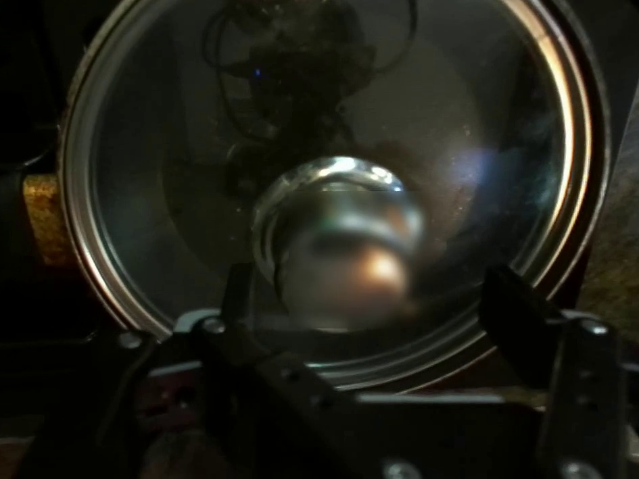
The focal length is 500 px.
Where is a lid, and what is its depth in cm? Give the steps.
Position in the image: (241, 88)
Opposite edges: (63, 190), (603, 190)
Span in pixels = 603 - 63 = 540 px
Actual span: about 19.6 cm
Distance = focal length * actual span / span in pixels = 500 * 19.6 / 540 = 18.1 cm
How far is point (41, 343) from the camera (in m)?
0.266
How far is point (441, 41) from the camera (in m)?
0.162
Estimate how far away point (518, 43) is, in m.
0.160
